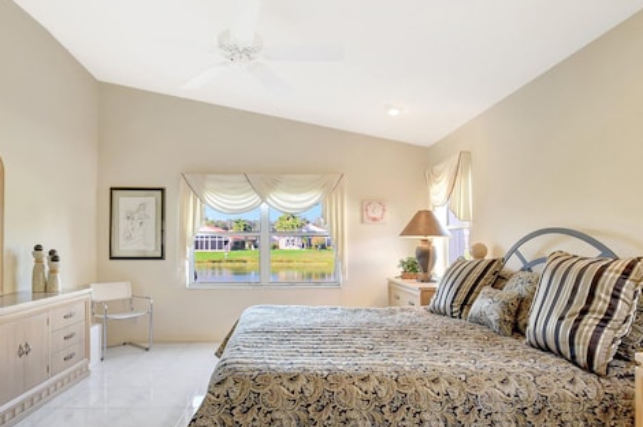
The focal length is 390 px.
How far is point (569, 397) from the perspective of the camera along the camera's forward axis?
4.91 feet

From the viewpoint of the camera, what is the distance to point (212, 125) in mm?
4646

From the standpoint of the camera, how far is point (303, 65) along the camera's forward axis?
329 centimetres

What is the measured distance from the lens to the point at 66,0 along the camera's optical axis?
3.12 m

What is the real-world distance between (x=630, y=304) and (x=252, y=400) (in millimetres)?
1619

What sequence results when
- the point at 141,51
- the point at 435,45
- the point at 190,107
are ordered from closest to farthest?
the point at 435,45 < the point at 141,51 < the point at 190,107

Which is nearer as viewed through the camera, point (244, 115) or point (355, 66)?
point (355, 66)

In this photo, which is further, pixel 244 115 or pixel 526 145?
pixel 244 115

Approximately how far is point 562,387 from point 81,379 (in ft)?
11.8

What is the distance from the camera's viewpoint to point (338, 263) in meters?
4.67

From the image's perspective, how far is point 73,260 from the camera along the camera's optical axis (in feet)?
12.9

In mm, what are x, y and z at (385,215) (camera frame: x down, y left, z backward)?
(40, -755, -4783)

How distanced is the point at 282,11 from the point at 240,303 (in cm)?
311

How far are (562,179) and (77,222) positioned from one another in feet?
14.6

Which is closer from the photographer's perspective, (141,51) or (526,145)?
(526,145)

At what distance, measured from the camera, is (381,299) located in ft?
15.6

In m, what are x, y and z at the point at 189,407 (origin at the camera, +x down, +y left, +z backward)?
(1.44, 0.98, -2.72)

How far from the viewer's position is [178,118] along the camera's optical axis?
4616 millimetres

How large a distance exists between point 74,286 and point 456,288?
12.3 feet

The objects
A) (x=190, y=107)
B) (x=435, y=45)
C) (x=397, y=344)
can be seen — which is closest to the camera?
(x=397, y=344)

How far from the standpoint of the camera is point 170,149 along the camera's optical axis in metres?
4.58

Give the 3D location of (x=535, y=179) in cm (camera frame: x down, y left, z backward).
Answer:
(-23, -152, -293)

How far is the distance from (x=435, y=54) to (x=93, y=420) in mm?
3449
